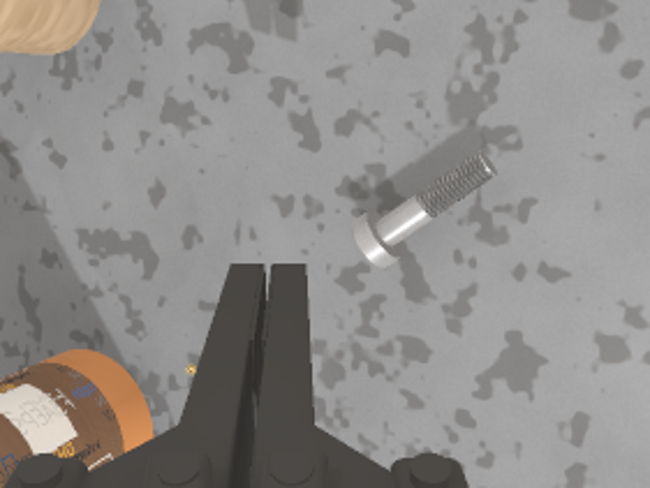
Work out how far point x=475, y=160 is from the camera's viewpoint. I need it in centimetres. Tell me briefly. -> Point x=475, y=160 sits 19.4 centimetres from the camera.
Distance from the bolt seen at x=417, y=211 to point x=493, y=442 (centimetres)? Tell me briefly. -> distance from point x=493, y=442 to the bolt seen at x=417, y=211 is roughly 6.7 centimetres
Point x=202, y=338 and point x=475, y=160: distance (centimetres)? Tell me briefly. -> Point x=202, y=338 and point x=475, y=160 sit about 10.5 centimetres from each other.
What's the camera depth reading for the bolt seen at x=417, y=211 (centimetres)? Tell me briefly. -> The camera sees the bolt seen at x=417, y=211 at a depth of 20.2 centimetres.
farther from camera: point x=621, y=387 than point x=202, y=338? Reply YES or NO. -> NO
